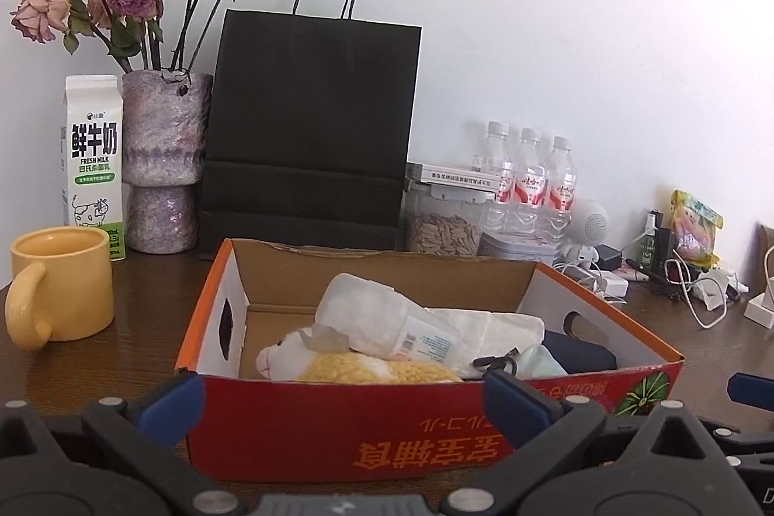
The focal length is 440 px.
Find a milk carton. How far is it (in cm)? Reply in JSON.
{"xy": [92, 134], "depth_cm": 43.3}
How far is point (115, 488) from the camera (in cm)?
5.6
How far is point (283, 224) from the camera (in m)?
0.55
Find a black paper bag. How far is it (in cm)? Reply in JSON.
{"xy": [306, 149], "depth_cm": 52.6}
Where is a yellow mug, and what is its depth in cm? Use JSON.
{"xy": [59, 297], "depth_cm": 29.5}
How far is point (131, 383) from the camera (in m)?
0.28
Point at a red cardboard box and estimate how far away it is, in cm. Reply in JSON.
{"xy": [260, 429], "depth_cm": 19.5}
